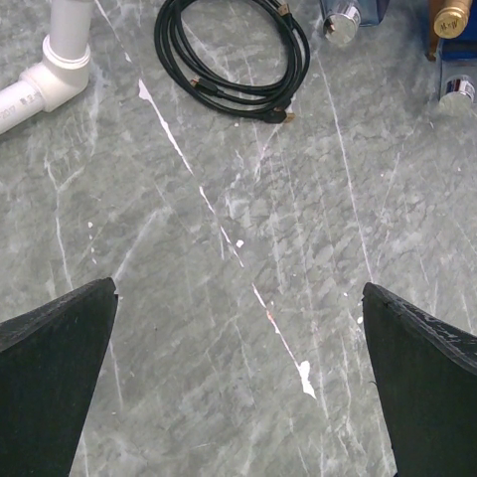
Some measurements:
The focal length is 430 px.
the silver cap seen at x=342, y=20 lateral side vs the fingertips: right
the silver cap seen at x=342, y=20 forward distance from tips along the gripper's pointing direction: 34.6 centimeters
